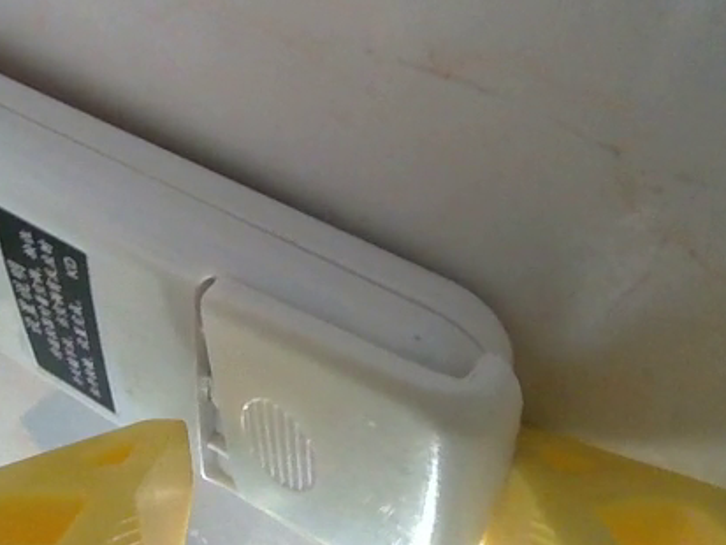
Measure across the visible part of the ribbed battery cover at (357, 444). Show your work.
Physical size ≈ 3.6 cm
Opposite edges: (213, 405), (501, 484)
Size in pixels = √((501 - 213)² + (484 - 405)²) = 299 px
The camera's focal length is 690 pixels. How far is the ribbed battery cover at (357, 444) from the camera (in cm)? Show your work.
Distance = focal length × physical size / size in pixels = 690 × 3.6 / 299 = 8.3 cm
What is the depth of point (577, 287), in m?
0.071
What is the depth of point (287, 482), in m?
0.090
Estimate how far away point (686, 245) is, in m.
0.062
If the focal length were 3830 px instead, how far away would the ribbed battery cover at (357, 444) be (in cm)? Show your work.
Distance = focal length × physical size / size in pixels = 3830 × 3.6 / 299 = 46.1 cm
